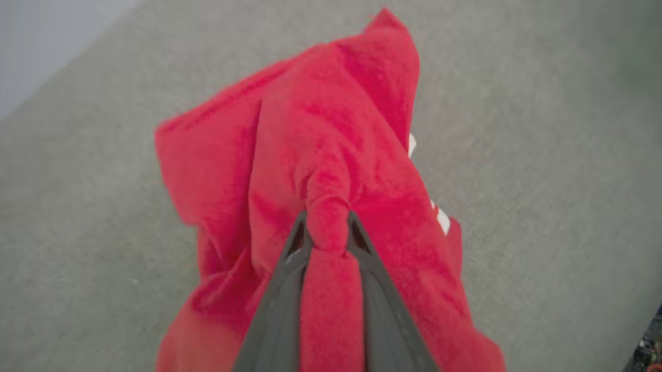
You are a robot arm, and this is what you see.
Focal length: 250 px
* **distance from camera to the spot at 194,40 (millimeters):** 196
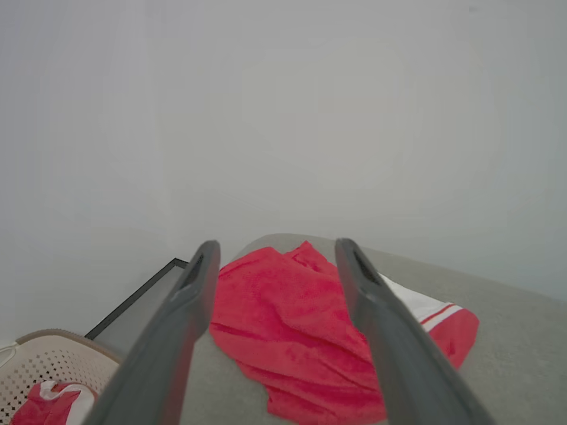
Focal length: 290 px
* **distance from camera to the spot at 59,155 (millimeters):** 516
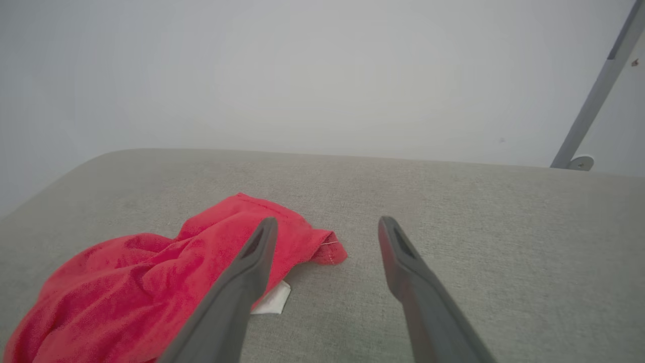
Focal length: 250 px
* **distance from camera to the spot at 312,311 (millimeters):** 208
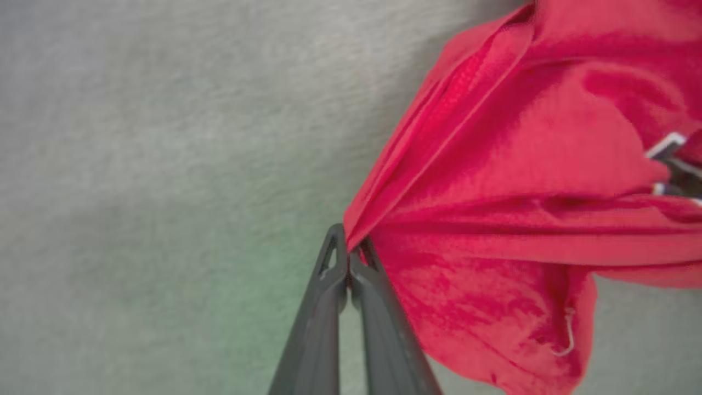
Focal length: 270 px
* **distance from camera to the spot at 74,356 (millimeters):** 137
